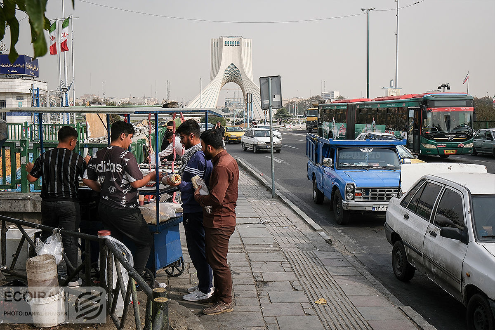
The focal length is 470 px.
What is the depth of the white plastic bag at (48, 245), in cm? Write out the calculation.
Edges: (57, 228), (57, 264)
Actual size ≈ 37.3 cm
Apparent size = 264 − 228 = 36 px
Distance from the camera = focal length × actual size ÷ apparent size = 470 × 37.3 ÷ 36 = 487.0 cm
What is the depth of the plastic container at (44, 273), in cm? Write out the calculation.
Edges: (43, 254), (42, 297)
Actual size ≈ 36.9 cm
Apparent size = √((43 − 42)² + (297 − 254)²) = 43 px
Distance from the camera = focal length × actual size ÷ apparent size = 470 × 36.9 ÷ 43 = 403.3 cm
